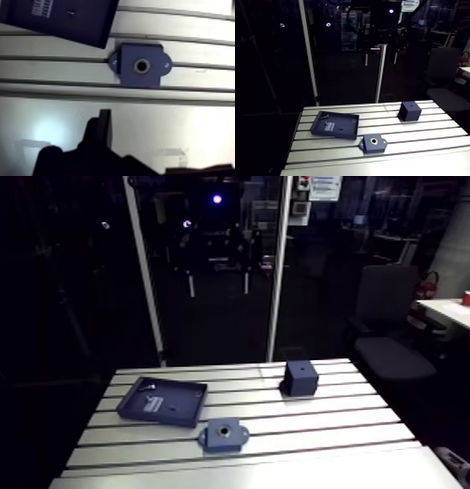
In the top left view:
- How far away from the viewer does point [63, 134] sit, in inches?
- 21.5in
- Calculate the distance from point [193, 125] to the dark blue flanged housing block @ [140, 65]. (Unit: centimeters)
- 17.9cm
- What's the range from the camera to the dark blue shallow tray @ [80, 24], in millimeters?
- 464mm
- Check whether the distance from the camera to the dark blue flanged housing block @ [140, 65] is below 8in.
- no
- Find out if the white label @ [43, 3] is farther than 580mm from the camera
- no
